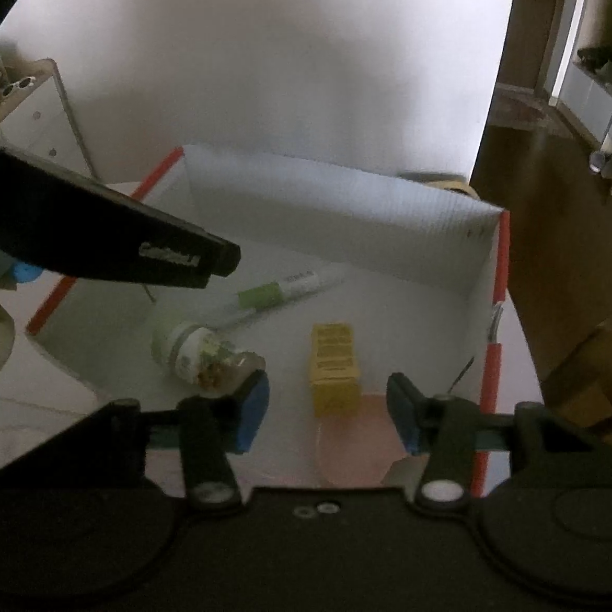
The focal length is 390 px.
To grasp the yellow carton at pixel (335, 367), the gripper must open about 0.030m.
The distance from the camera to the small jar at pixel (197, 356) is 0.249m.
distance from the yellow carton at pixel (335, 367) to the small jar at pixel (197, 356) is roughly 0.094m
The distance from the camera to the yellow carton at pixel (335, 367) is 0.237m.
